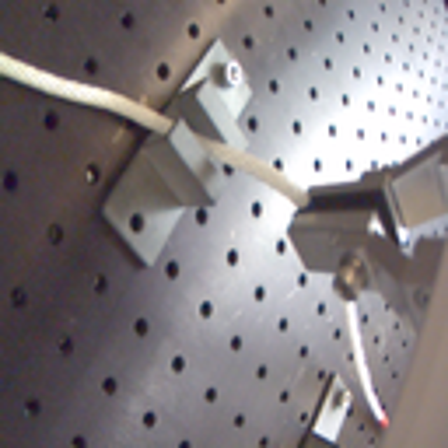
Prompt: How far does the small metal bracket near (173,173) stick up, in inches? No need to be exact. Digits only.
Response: 1

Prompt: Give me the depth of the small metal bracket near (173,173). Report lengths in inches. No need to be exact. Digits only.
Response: 6

